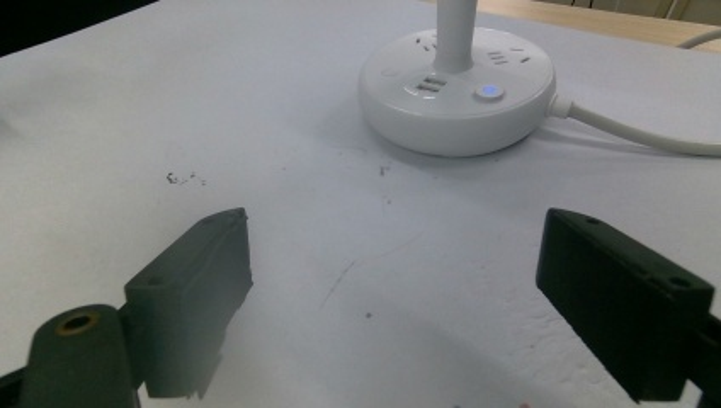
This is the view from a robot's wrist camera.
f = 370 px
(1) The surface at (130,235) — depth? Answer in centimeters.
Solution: 19.8 cm
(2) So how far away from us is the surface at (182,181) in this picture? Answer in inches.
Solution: 8.8 in
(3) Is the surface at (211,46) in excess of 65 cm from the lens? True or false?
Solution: False
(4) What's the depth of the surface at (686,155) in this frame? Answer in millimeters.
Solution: 191 mm
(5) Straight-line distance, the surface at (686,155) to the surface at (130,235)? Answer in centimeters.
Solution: 29.7 cm
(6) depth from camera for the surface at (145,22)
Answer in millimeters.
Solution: 435 mm
